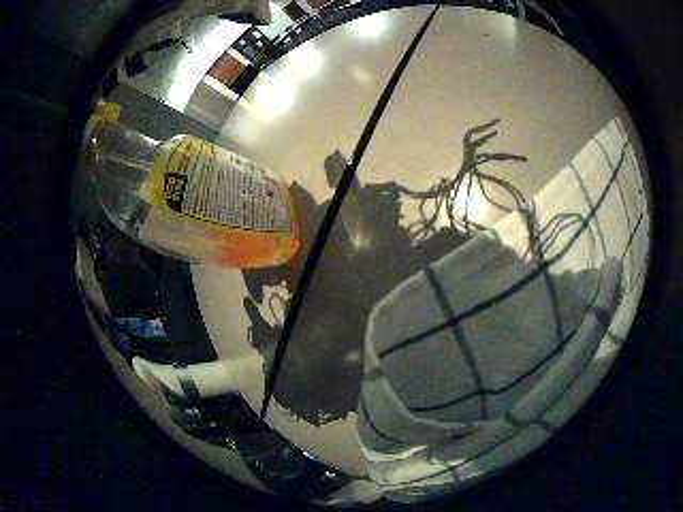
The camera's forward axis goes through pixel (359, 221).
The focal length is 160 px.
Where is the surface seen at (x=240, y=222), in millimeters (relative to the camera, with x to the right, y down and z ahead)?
(-69, 5, 77)

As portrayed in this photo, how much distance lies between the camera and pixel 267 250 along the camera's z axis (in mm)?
94

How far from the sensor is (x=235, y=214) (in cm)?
7.5

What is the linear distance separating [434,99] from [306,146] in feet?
0.39

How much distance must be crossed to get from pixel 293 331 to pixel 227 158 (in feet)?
0.45

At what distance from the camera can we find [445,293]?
6.7 cm

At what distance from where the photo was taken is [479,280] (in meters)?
0.06

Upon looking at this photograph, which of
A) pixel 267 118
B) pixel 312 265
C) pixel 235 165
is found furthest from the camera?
pixel 267 118

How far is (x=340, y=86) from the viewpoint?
0.15 meters

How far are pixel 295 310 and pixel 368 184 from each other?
11.3cm

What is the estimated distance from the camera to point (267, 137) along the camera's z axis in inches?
7.79

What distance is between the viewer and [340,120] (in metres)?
0.13

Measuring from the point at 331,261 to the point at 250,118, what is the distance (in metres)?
0.41

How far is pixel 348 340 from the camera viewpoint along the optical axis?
0.09 metres

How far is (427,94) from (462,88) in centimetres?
2.9

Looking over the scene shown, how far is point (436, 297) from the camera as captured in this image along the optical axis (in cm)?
6.7

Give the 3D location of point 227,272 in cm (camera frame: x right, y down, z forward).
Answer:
(-18.8, 8.0, 17.3)

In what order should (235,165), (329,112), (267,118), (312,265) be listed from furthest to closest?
(267,118), (329,112), (312,265), (235,165)

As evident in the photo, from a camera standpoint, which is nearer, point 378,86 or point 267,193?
point 267,193

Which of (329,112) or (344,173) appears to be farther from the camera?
(329,112)

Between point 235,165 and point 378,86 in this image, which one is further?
point 378,86

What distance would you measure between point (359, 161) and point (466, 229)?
0.08m

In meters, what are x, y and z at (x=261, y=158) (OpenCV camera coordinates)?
(-0.136, -0.076, 0.188)
